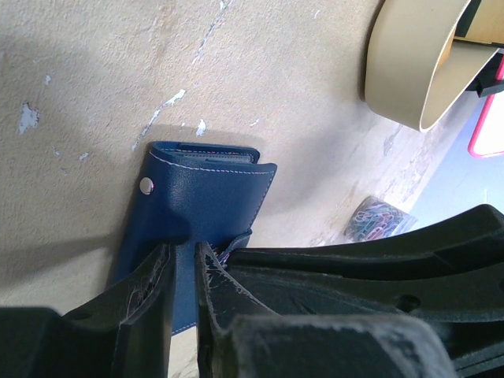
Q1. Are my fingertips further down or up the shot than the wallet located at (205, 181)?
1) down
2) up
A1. 1) down

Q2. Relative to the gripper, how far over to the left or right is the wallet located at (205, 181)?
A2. 9mm right

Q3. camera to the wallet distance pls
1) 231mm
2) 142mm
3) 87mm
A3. 2) 142mm

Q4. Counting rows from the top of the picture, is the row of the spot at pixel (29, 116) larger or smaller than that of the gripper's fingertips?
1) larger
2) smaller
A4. 2) smaller

